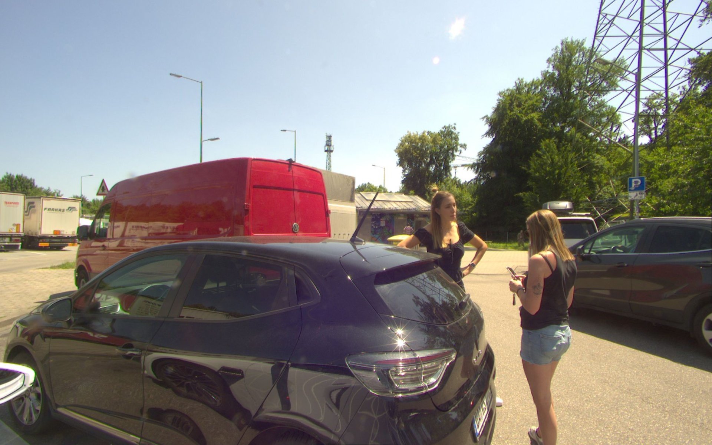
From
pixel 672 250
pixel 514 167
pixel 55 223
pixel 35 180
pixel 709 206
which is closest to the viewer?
pixel 672 250

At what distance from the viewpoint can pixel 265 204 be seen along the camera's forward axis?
5120 mm

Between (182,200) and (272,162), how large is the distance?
170 cm

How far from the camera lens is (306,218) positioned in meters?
5.70

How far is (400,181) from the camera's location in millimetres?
64414

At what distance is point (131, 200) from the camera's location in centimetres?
696

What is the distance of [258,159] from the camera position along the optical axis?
201 inches

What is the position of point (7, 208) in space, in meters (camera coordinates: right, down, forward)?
(-23.73, -1.38, 24.77)

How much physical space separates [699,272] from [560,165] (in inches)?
1238

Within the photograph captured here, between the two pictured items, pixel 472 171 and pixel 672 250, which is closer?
pixel 672 250

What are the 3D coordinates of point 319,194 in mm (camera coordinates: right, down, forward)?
(-624, -559, 6055)

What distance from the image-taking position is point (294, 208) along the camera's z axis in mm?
5518

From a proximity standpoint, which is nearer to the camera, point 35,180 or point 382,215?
point 382,215

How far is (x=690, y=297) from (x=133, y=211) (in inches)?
339

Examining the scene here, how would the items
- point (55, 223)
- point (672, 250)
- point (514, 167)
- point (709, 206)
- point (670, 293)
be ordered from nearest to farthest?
point (670, 293), point (672, 250), point (709, 206), point (55, 223), point (514, 167)

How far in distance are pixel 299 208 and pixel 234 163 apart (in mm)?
1116

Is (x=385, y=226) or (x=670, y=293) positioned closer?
(x=670, y=293)

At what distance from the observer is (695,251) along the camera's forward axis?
457 centimetres

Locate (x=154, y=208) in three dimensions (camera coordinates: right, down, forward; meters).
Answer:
(-3.50, -0.35, 6.32)

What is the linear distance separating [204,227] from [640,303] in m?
6.28

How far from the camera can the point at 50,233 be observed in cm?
2769

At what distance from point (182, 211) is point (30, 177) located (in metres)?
86.4

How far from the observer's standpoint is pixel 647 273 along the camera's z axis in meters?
4.94
